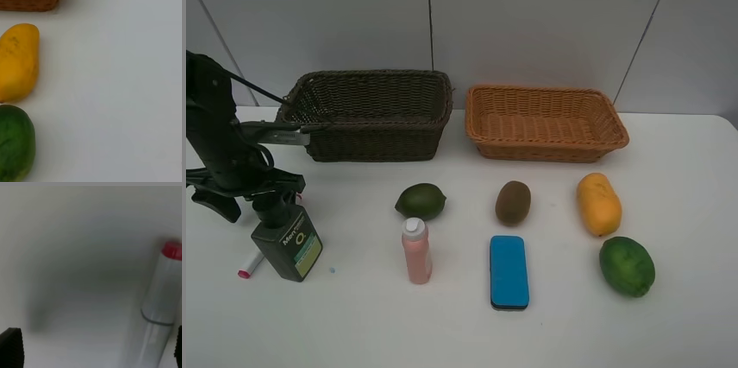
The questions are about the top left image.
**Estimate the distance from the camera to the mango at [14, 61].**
0.406 meters

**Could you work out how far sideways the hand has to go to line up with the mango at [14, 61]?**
left 0.061 meters

